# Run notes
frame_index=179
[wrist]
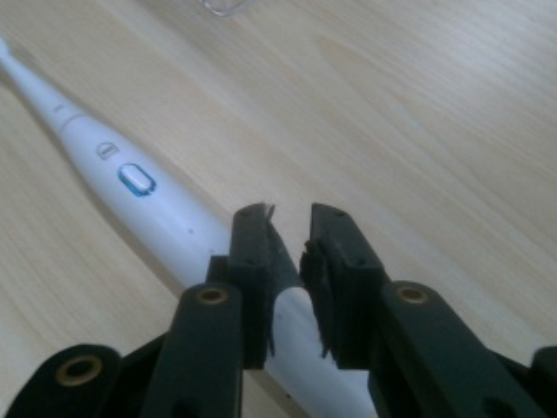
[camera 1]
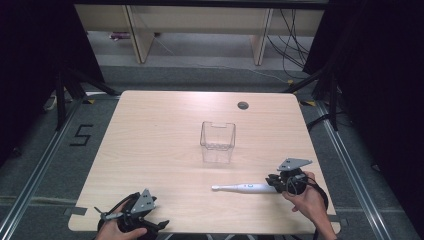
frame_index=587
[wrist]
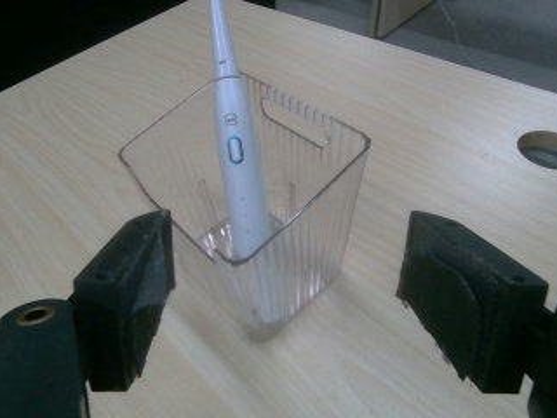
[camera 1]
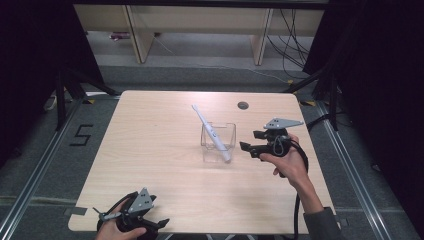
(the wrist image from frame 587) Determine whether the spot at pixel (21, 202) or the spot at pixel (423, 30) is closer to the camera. the spot at pixel (21, 202)
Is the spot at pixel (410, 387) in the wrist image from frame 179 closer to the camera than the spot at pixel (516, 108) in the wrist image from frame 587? yep
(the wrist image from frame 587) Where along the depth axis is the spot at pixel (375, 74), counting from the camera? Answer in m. 0.429 m
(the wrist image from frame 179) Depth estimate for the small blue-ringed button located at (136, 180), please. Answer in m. 0.133 m
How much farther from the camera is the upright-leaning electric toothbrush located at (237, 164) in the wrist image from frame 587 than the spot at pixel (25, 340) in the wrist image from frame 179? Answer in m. 0.089 m
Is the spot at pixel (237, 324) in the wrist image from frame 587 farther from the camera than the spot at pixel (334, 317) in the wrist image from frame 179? yep
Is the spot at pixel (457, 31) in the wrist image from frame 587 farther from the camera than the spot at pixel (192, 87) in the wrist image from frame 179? yep
